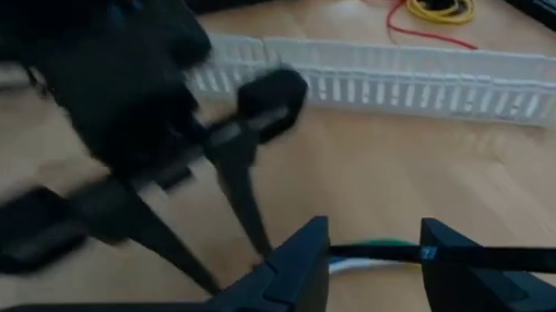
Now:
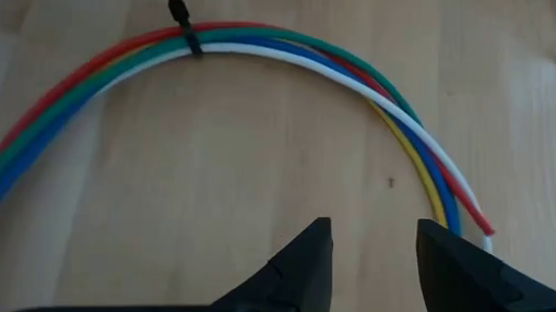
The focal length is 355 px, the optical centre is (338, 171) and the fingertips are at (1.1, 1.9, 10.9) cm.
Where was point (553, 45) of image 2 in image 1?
[487, 150]
